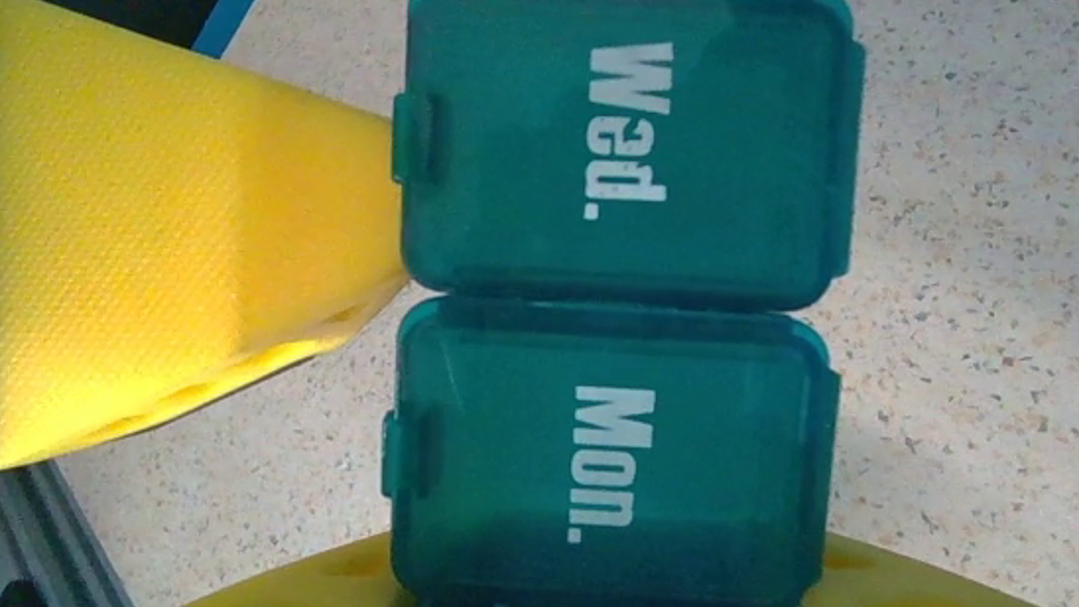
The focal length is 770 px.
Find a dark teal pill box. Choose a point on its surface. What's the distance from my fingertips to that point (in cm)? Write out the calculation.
Where the fingertips would meet: pixel (597, 566), depth ≈ 9.3 cm
Dark teal pill box: pixel (615, 134), depth ≈ 6.6 cm
Ahead = object depth - fingertip depth = 6.6 - 9.3 = -2.7 cm
Right of the fingertips ≈ 0.1 cm
Down from the fingertips ≈ -4.7 cm
Straight-line distance = √(ahead² + right² + down²) = √((-2.7)² + 0.1² + (-4.7)²) = 5.4 cm
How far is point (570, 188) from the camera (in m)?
0.066
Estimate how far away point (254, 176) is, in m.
0.080
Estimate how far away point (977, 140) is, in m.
0.262
